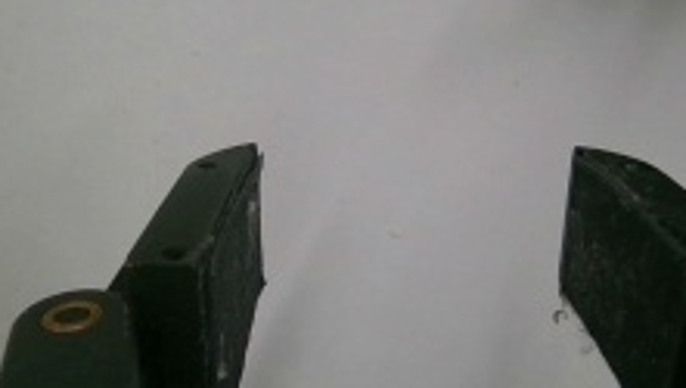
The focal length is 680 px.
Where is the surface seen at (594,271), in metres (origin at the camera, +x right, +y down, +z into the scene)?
(0.036, 0.011, 0.096)

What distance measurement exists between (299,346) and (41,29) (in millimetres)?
108

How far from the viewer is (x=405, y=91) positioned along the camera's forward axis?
8.05 inches

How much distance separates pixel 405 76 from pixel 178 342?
0.15 metres

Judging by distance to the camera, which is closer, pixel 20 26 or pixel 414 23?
pixel 20 26

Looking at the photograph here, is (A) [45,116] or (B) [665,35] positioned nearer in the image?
(A) [45,116]

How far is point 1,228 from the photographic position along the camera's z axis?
155 mm

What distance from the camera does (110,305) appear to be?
2.74 inches

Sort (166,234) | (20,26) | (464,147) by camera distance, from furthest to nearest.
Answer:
1. (464,147)
2. (20,26)
3. (166,234)

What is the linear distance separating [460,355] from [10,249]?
0.11 metres

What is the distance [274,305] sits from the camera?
0.17 metres

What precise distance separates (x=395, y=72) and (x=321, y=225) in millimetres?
58

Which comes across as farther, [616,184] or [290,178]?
[290,178]

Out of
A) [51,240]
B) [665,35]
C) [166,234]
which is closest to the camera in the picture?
[166,234]

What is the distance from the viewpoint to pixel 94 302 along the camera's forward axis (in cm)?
7.1

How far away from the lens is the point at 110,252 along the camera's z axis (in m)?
0.16

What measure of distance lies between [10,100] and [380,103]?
0.10m

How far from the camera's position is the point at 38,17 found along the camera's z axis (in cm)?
18.1

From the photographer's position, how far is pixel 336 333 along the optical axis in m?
0.17

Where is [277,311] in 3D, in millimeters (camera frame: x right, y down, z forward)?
(-16, 29, 165)

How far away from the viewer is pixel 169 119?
17.9 cm

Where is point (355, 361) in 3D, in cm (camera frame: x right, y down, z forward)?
(0.3, 4.1, 16.5)

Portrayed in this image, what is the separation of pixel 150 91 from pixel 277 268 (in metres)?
0.06
